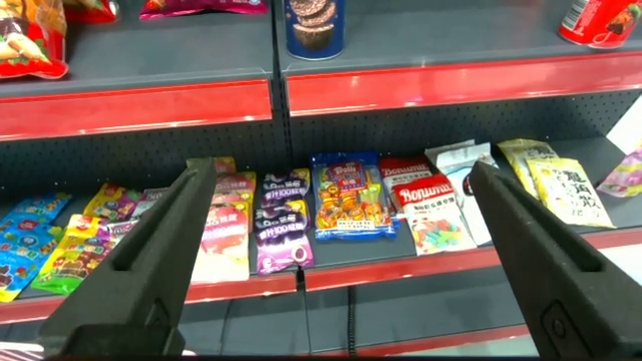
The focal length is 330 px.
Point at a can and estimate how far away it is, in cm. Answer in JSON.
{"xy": [315, 16], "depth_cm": 34.8}
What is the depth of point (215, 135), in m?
0.784
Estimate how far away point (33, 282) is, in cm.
68.6
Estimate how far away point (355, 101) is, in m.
0.382
